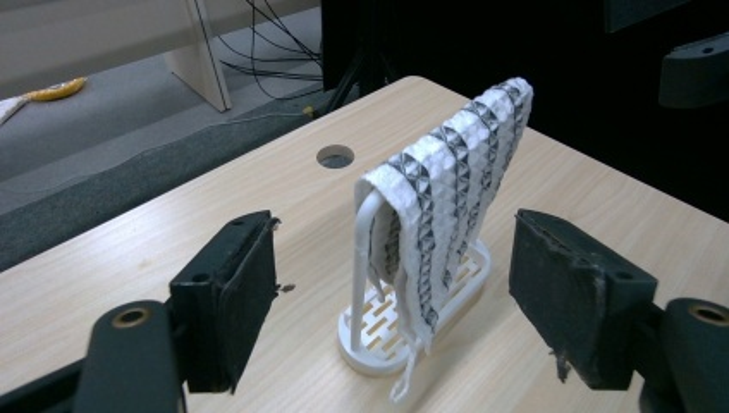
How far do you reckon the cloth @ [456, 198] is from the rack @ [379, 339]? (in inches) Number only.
6.2
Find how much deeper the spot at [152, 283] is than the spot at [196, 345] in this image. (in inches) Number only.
11.3
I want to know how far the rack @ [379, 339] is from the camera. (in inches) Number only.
12.1
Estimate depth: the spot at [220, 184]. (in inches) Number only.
17.8
